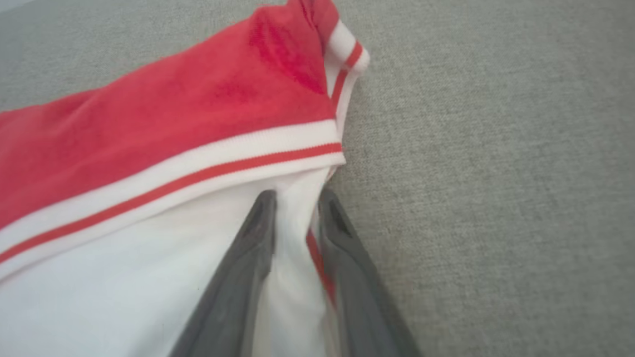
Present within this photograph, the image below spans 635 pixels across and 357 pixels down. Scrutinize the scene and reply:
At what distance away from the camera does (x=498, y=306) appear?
8.1 cm

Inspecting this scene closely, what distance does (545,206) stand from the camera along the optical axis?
0.305 ft

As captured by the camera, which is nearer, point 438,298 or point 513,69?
point 438,298

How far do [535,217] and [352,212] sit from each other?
0.198 feet

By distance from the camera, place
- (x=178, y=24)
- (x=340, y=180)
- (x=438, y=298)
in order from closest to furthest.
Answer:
(x=438, y=298) → (x=340, y=180) → (x=178, y=24)

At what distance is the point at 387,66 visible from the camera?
0.423ft

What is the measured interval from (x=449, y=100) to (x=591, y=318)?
3.43 inches

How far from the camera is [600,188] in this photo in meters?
0.094

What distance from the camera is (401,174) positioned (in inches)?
4.05

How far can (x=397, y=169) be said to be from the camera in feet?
0.341

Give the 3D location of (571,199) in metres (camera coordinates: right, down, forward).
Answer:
(0.087, 0.007, 0.093)

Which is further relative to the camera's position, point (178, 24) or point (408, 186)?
point (178, 24)

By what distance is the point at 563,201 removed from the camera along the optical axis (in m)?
0.093

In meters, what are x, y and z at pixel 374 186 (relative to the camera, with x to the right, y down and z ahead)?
(0.021, 0.003, 0.102)

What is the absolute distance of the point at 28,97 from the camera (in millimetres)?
153

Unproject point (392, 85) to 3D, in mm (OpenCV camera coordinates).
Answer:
(33, -41, 123)

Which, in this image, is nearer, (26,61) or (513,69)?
(513,69)

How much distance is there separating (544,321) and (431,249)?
0.121ft

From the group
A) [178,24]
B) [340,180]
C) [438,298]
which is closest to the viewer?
[438,298]

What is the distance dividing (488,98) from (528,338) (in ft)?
0.289

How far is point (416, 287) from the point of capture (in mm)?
85

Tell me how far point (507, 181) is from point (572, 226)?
0.078ft

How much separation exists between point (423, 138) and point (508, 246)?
47mm
